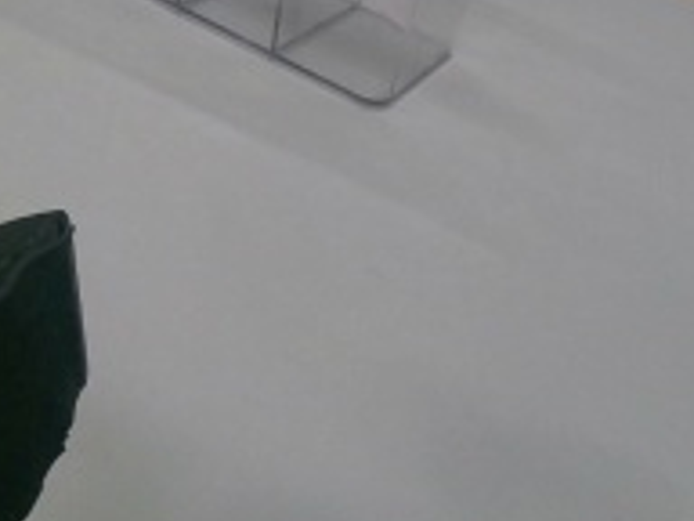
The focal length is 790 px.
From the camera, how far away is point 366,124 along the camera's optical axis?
0.25 m

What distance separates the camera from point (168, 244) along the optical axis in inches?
7.66

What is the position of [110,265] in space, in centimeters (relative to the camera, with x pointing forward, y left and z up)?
(18.6, 5.5, -0.1)

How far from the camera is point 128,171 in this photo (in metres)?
0.21

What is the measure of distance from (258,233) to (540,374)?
7.8cm

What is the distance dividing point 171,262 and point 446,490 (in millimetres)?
82

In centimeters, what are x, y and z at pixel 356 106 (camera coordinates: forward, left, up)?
(25.2, -0.3, 5.0)

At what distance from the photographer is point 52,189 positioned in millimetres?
200

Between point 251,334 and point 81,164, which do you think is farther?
point 81,164

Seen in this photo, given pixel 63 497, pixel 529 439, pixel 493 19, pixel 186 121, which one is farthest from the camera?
pixel 493 19

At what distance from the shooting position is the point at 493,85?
27.8 cm

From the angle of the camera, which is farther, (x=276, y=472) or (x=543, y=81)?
(x=543, y=81)

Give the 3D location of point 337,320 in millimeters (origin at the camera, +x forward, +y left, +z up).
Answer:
(188, 2, -14)

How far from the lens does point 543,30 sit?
1.042ft

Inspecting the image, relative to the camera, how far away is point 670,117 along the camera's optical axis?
0.936ft

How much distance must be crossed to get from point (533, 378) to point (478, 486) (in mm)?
34

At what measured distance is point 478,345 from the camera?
7.51 inches

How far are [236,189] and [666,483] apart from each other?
0.13 metres

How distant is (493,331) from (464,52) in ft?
0.45

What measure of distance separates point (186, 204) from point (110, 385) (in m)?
0.06

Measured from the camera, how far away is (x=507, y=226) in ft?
0.74

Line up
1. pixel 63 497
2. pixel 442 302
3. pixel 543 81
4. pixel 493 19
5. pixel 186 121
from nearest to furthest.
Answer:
pixel 63 497 → pixel 442 302 → pixel 186 121 → pixel 543 81 → pixel 493 19

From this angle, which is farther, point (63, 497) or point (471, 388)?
point (471, 388)
